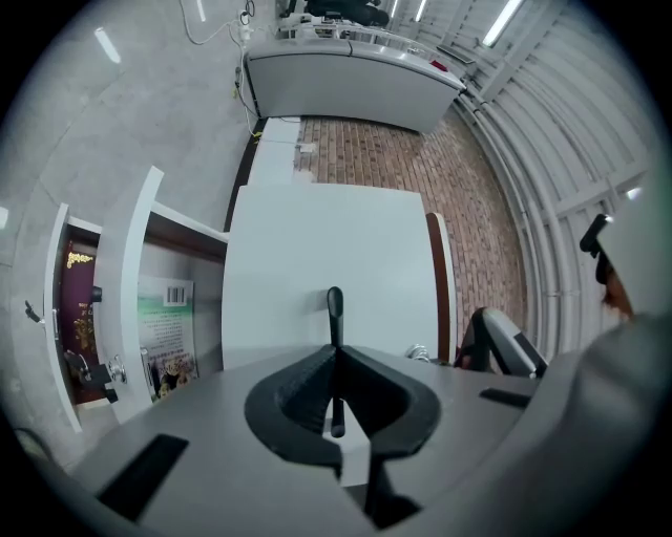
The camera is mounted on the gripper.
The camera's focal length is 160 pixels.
Prompt: Roughly how far is the spot at pixel (291, 160) from the spot at pixel (320, 175) in the actual scene?
Response: about 23.7 cm

Prompt: What's the camera's distance to the spot at pixel (194, 193)?
Response: about 50.2 cm

Prompt: Is the camera more than 60 cm away from the spot at pixel (291, 160)? Yes or no?
Response: yes

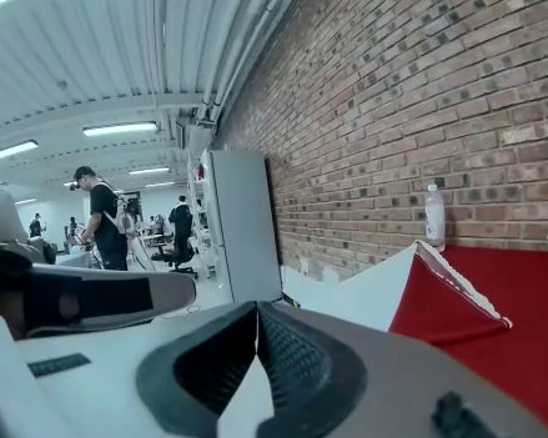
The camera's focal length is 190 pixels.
Prompt: Roughly how far is the spot at pixel (127, 84) from the spot at pixel (147, 187) in the actual scene?
Response: about 238.6 cm

Prompt: What's the camera's distance to the spot at pixel (267, 241)?
Response: about 176.8 cm

Prompt: Is the camera more than 300 cm away from the spot at pixel (147, 187)? Yes or no?
Response: yes

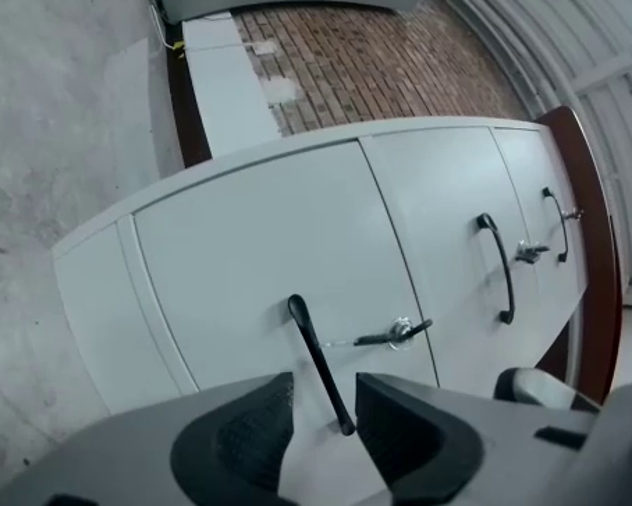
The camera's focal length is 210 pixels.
Prompt: Roughly how far is the spot at pixel (467, 311) from the spot at pixel (166, 140) in the actual scene?
Response: about 73.9 cm

Prompt: What's the camera's distance to the spot at pixel (387, 190)?
Response: about 15.4 cm

Prompt: Is the camera more than 9 cm away from the spot at pixel (467, 311)? Yes or no?
Response: yes

